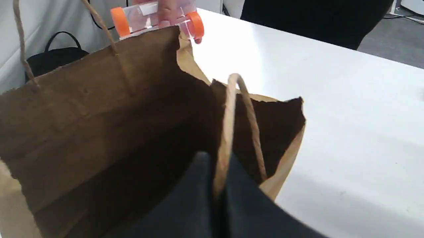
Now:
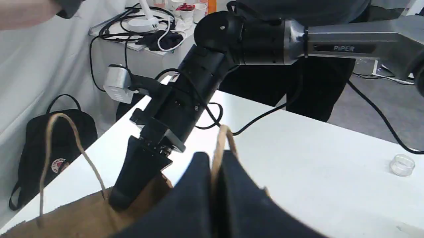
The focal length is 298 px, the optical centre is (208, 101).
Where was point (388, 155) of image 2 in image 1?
[420, 84]
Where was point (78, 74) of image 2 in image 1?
[76, 9]
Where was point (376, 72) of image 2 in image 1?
[394, 12]
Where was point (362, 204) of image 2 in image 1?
[392, 133]
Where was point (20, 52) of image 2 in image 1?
out of view
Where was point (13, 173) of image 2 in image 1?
hidden
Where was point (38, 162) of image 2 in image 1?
hidden
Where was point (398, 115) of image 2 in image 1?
[415, 57]
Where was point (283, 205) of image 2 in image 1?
[305, 134]
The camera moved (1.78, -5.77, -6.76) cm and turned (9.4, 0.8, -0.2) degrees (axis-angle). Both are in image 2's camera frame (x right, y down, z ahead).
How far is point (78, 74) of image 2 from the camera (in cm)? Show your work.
Same point in image 1: (76, 9)
Lens distortion: small
Without the rotation = (76, 9) rotated by (-9.4, -0.8, 0.2) degrees = (76, 60)
Disparity in y = 60 - 74 = -14 px
Pixels from centre = 60 - 101 = -41 px
Depth = (focal length × move down - pixels from centre × move ahead) / disparity = (298 × (-5.77) - (-41) × (-6.76)) / (-14) = (-1719.46 - 277.16) / (-14) = -1996.62 / (-14) = 142.6 cm
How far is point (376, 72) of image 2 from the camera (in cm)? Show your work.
Same point in image 1: (394, 12)
Lens distortion: small
Without the rotation = (394, 12) rotated by (-9.4, -0.8, 0.2) degrees = (382, 64)
Disparity in y = 64 - 72 = -8 px, too small to triangulate
Estimated depth ≈ 250.3 cm
